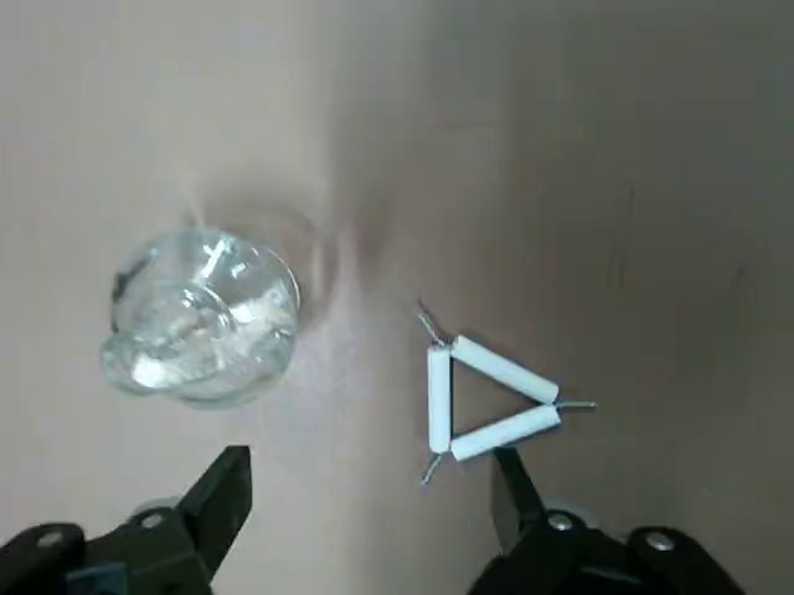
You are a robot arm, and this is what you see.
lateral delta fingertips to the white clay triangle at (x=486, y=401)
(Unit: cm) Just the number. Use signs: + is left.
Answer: -5.1
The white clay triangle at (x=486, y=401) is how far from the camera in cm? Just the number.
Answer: 24.4
